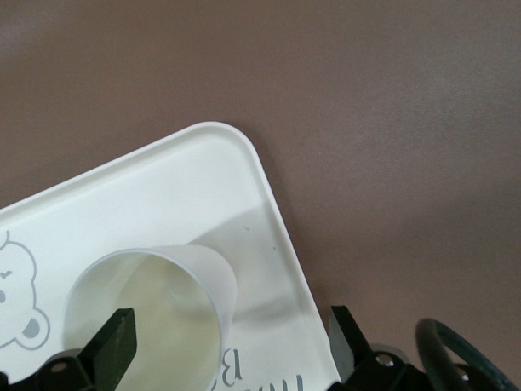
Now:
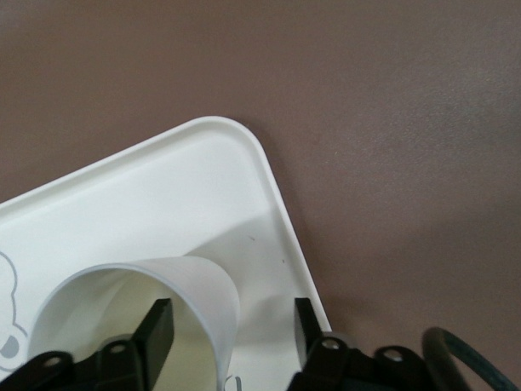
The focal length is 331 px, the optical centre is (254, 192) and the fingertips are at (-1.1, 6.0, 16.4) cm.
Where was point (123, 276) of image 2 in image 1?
[135, 262]
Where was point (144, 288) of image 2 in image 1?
[158, 268]
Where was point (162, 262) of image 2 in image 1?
[170, 249]
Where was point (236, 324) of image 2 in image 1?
[234, 302]
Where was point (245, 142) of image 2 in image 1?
[240, 144]
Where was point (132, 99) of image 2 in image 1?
[137, 106]
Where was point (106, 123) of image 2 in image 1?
[114, 128]
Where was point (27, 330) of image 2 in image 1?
[47, 313]
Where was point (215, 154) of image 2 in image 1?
[213, 155]
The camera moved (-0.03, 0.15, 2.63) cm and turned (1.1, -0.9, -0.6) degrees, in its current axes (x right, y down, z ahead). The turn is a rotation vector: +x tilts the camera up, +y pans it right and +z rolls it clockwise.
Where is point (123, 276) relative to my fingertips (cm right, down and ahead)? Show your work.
Same point in image 1: (135, 262)
Lens distortion: small
Corrected for the turn = (135, 262) rotated by (-1.1, 0.9, 0.6) degrees = (140, 267)
Parallax in x = 140 - 123 = 17 px
Pixels from centre = 140 - 254 = -114 px
Depth = (focal length × move right - pixels from centre × move ahead) / parallax = (331 × (-0.03) - (-114) × 2.63) / 17 = (-9.93 - (-299.82)) / 17 = 289.89 / 17 = 17.1 cm
Right of the camera = (x - centre x) × depth / focal length = (123 - 254) × 17.1 / 331 = -6.8 cm
Down from the camera = (y - centre y) × depth / focal length = (276 - 192) × 17.1 / 331 = 4.3 cm
From the fingertips = (right, down, depth) - fingertips = (-6.8, 4.3, 17.1) - (-1.1, 6.0, 16.4) = (-5.7, -1.7, 0.7) cm
Between the fingers? no
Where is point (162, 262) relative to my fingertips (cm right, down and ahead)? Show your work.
Same point in image 1: (170, 249)
Lens distortion: small
Corrected for the turn = (170, 249) rotated by (-1.1, 0.9, 0.6) degrees = (175, 254)
Parallax in x = 175 - 162 = 13 px
Pixels from centre = 175 - 254 = -79 px
Depth = (focal length × move right - pixels from centre × move ahead) / parallax = (331 × (-0.03) - (-79) × 2.63) / 13 = (-9.93 - (-207.77)) / 13 = 197.84 / 13 = 15.2 cm
Right of the camera = (x - centre x) × depth / focal length = (162 - 254) × 15.2 / 331 = -4.2 cm
Down from the camera = (y - centre y) × depth / focal length = (262 - 192) × 15.2 / 331 = 3.2 cm
From the fingertips = (right, down, depth) - fingertips = (-4.2, 3.2, 15.2) - (-1.1, 6.0, 16.4) = (-3.1, -2.8, -1.2) cm
Between the fingers? no
